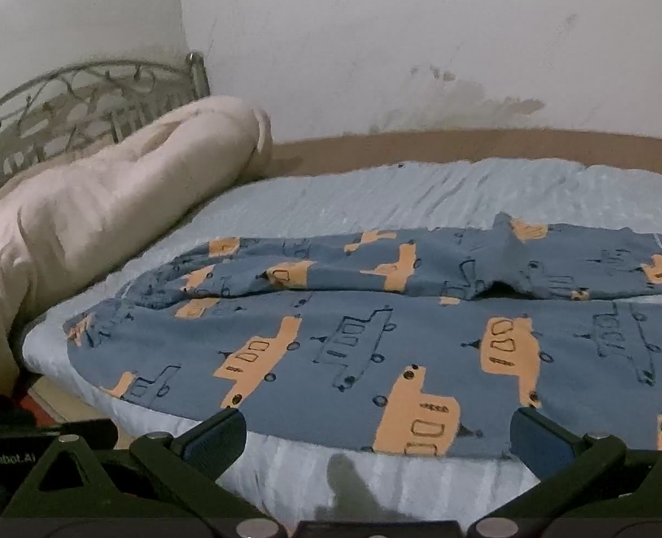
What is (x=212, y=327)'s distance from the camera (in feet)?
1.016

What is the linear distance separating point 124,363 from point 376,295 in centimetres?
21.4

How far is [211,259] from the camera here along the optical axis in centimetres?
47.6

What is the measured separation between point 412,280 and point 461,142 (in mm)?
1023

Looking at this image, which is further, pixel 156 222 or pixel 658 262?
pixel 156 222

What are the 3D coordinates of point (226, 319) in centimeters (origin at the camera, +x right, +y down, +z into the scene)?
(-8.3, 3.8, 31.4)

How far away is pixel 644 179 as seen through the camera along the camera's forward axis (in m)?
0.491

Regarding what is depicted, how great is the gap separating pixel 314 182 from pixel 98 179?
42.2 centimetres

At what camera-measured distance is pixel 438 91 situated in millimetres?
1446

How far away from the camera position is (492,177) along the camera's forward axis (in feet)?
1.952

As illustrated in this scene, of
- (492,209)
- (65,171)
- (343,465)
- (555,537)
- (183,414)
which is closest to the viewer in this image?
(555,537)

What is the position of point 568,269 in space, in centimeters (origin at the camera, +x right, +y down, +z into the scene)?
(20.3, -0.4, 31.0)

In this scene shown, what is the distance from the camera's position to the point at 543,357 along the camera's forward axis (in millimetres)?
217

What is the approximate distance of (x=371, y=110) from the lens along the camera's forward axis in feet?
5.283

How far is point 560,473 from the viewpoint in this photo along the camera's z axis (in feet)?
0.207

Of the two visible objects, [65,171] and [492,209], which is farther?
[65,171]

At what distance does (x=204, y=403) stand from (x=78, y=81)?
1.734m

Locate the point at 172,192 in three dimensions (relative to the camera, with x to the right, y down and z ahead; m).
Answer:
(-0.316, -0.155, 0.759)

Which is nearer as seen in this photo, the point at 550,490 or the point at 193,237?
the point at 550,490

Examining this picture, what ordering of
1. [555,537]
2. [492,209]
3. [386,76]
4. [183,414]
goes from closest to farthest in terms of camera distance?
[555,537] → [183,414] → [492,209] → [386,76]

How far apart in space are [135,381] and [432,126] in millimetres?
1511

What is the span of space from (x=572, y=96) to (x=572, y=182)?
98.8cm

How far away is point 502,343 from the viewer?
238mm
